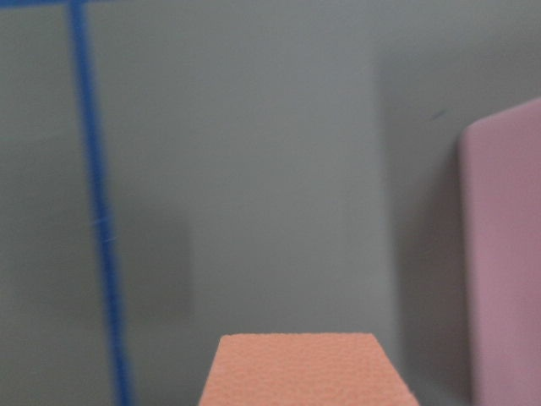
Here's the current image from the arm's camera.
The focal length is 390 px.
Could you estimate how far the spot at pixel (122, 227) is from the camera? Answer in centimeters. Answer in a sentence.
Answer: The distance between the camera and the spot at pixel (122, 227) comes out to 25.4 centimeters.
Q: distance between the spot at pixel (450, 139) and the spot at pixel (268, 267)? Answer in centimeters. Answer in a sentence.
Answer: The spot at pixel (268, 267) lies at a distance from the spot at pixel (450, 139) of about 16.4 centimeters.
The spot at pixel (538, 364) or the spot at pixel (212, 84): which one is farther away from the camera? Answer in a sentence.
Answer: Out of the spot at pixel (538, 364) and the spot at pixel (212, 84), the one further from the camera is the spot at pixel (212, 84).
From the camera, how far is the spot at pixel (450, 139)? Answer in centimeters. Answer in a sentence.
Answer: The depth at the spot at pixel (450, 139) is 29.0 centimeters.
